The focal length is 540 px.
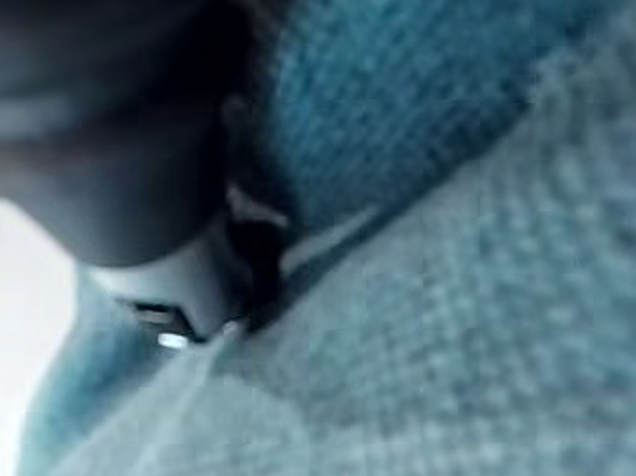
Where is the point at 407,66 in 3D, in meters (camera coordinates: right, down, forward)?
(0.011, -0.021, 0.066)

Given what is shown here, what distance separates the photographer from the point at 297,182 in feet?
0.266

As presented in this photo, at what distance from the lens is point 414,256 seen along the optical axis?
0.069 meters

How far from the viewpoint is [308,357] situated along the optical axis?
0.076 metres

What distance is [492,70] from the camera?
0.065 metres

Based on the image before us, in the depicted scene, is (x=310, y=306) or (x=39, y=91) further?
(x=310, y=306)

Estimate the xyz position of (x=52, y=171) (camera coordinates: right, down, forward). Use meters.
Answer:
(-0.035, -0.009, 0.065)

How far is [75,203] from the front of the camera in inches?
2.80

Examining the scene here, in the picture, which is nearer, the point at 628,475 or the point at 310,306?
the point at 628,475

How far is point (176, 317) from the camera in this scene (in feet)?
0.309

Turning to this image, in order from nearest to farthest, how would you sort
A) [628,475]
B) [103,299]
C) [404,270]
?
[628,475] < [404,270] < [103,299]

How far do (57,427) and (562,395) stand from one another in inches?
4.52

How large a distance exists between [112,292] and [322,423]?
48 mm

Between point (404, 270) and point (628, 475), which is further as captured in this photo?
point (404, 270)

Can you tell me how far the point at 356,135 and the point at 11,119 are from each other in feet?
0.144

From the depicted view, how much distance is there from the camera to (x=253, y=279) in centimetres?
9.2

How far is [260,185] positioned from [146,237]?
0.020 m

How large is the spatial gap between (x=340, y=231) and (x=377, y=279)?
0.013 metres

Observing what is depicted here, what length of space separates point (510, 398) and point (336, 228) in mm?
36

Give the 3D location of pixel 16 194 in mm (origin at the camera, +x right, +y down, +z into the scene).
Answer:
(-41, -6, 67)

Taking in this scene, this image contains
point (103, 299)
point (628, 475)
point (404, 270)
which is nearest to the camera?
point (628, 475)

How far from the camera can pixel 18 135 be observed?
0.201ft

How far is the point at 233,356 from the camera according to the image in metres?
0.092
